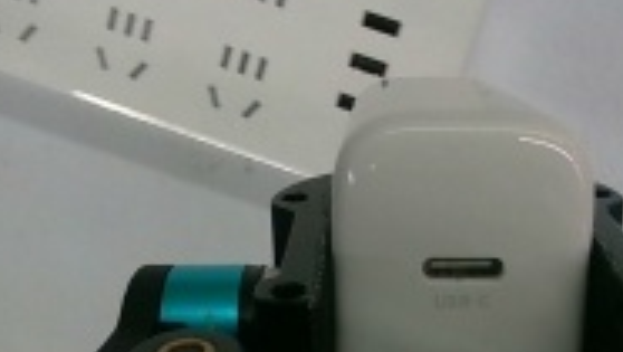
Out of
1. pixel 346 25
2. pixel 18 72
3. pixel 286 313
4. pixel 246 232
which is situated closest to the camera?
pixel 286 313

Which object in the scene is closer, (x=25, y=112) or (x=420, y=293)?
(x=420, y=293)

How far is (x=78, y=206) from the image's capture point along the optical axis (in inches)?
11.92

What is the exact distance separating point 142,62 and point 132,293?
18.0cm

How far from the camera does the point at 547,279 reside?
84mm

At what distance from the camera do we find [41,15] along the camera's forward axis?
0.854 ft

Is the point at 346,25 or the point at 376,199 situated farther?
the point at 346,25

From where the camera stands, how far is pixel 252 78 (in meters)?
0.249

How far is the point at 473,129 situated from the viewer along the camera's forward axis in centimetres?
8.0

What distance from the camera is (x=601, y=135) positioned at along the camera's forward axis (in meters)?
0.256

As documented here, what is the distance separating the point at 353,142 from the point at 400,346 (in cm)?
2.5

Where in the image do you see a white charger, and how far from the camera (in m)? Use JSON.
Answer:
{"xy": [463, 306], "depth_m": 0.085}

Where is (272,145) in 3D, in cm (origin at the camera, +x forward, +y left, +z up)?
(25.2, 1.3, 1.0)

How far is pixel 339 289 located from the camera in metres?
0.088

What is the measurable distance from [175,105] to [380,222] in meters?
0.184

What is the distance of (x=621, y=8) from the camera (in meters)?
0.247

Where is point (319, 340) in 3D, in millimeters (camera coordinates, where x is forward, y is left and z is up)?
(81, -1, -18)
